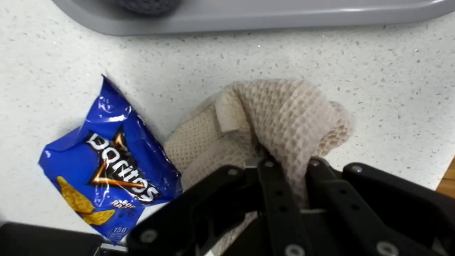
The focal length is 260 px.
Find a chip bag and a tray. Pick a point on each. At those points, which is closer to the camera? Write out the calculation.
Chip bag: at (113, 156), depth ≈ 23.8 cm
Tray: at (249, 21), depth ≈ 17.4 cm
Depths: 17.4 < 23.8
Closer to the camera: tray
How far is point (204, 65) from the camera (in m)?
0.216
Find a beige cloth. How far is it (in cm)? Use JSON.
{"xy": [284, 113], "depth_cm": 13.9}
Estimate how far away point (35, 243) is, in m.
0.383
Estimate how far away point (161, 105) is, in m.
0.243
